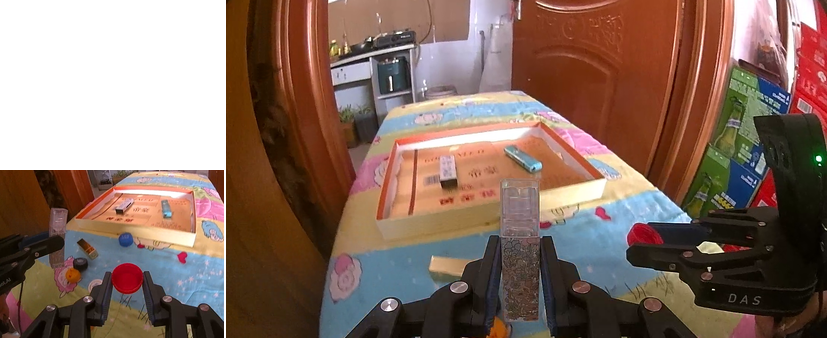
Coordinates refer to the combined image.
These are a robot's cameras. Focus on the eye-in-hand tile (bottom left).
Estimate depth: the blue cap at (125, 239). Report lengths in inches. About 9.9 inches.
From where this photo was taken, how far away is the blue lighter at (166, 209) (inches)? I'd estimate 12.0 inches.
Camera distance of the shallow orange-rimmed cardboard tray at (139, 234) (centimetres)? 26.1 centimetres from the camera.
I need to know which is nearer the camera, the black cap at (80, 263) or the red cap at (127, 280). I'd say the red cap.
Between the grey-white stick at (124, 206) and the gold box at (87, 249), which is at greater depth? The grey-white stick, by depth.
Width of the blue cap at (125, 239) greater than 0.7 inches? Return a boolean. True
